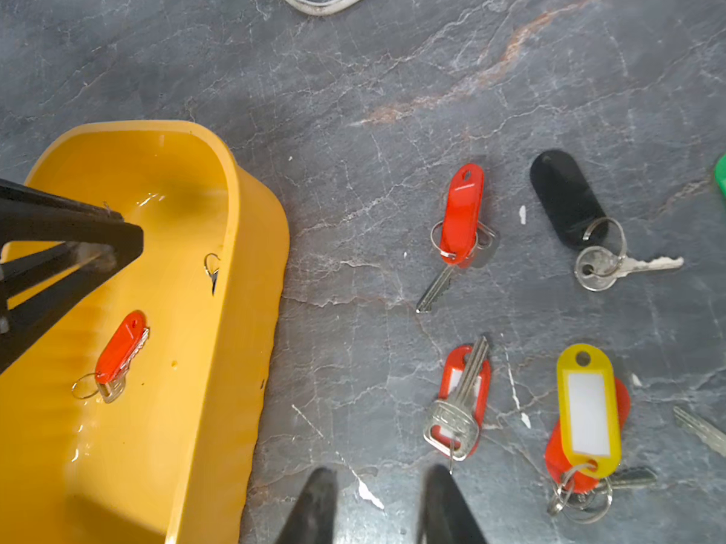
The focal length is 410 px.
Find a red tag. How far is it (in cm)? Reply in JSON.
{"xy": [465, 191], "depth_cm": 20.2}
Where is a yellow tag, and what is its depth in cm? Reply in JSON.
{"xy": [590, 423], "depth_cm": 16.7}
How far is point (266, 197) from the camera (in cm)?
21.8
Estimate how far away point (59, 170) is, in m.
0.242
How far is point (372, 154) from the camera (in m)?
0.238
